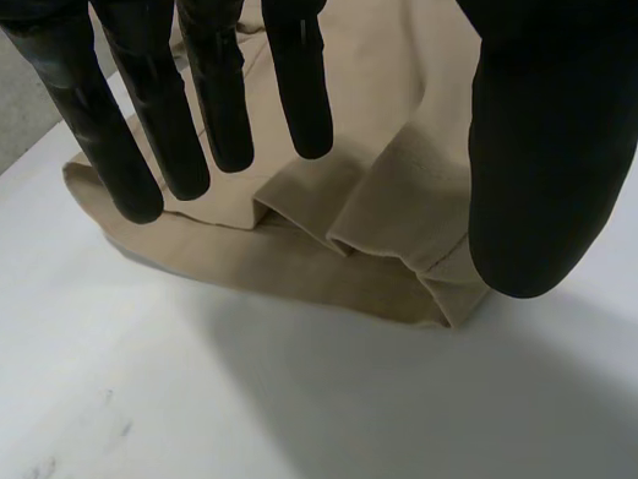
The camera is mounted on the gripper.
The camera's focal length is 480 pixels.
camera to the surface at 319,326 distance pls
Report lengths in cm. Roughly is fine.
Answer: 17 centimetres
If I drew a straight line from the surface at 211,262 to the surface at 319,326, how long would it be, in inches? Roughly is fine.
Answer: 3 inches
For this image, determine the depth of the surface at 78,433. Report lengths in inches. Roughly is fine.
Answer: 7 inches
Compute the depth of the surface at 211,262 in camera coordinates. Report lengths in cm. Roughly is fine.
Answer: 22 centimetres
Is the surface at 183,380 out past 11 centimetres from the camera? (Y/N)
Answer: Y
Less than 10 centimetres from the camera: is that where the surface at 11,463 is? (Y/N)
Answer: N
